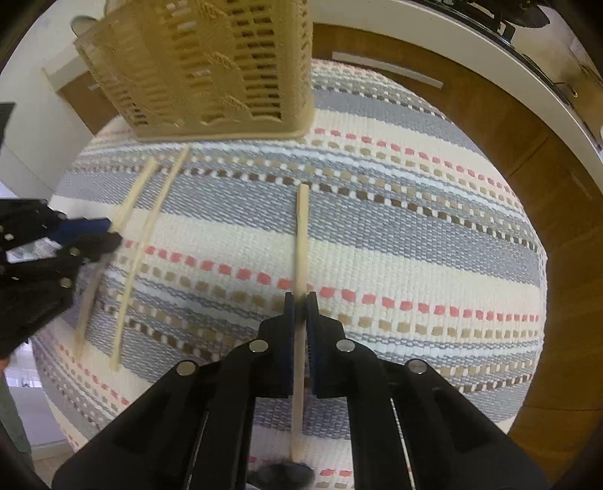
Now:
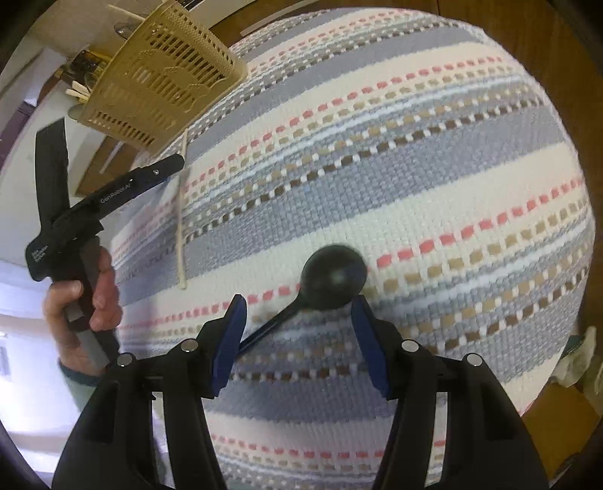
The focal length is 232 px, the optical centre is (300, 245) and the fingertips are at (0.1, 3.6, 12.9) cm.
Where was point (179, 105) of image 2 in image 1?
[200, 108]
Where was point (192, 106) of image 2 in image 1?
[215, 123]
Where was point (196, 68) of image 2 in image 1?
[258, 82]
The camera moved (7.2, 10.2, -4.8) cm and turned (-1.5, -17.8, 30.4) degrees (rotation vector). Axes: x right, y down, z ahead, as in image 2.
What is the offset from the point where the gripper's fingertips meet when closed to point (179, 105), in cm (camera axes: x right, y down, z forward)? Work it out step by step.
In image 1: (200, 108)
Lens distortion: too large to triangulate
Depth by eye ≈ 21.5 cm
Right of the camera ≈ -14.5 cm
Down from the camera ≈ -16.9 cm
From the fingertips = (right, down, depth) - fingertips = (-14.5, -16.9, 21.5) - (0.1, 3.6, 12.9) = (-14.6, -20.5, 8.6) cm
Would closing now pinch that exact spot? no
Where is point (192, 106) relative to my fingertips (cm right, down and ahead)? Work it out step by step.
In image 1: (215, 123)
Lens distortion: too large to triangulate
Depth by eye ≈ 22.4 cm
Right of the camera ≈ -13.1 cm
Down from the camera ≈ -16.9 cm
From the fingertips = (right, down, depth) - fingertips = (-13.1, -16.9, 22.4) - (0.1, 3.6, 12.9) = (-13.2, -20.5, 9.5) cm
Would closing now pinch that exact spot? no
